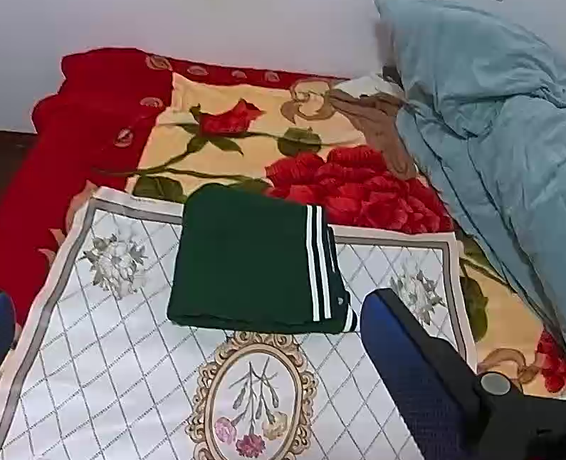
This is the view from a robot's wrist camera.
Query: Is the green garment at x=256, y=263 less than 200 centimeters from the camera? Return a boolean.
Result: true
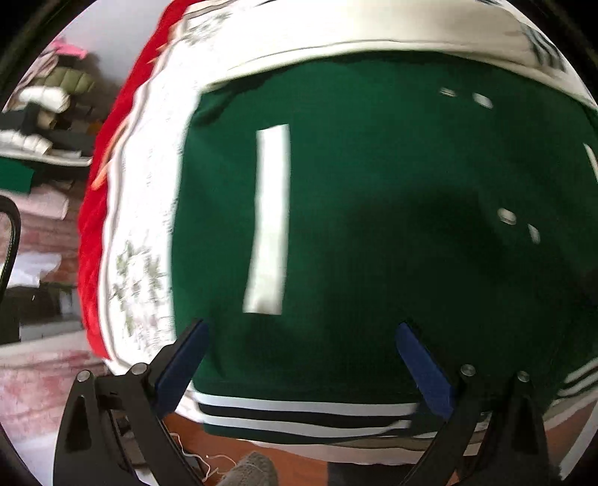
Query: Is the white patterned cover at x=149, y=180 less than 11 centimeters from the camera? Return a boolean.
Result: false
